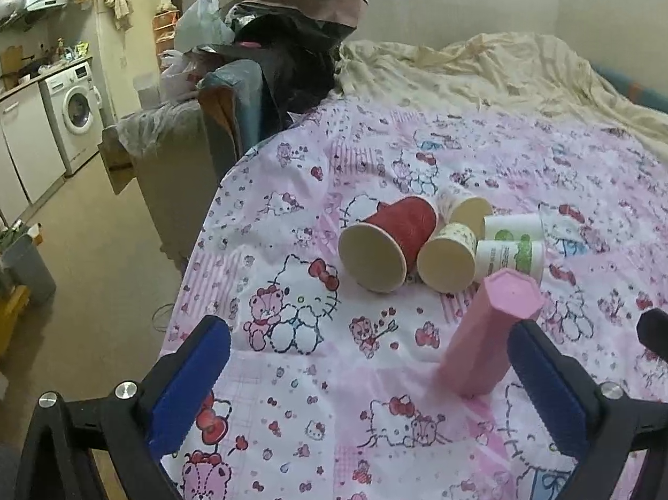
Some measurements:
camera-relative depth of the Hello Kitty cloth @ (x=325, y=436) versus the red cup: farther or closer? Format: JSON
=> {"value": "closer"}
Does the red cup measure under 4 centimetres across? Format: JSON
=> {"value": false}
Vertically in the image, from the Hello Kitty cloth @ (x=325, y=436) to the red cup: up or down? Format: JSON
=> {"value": "up"}
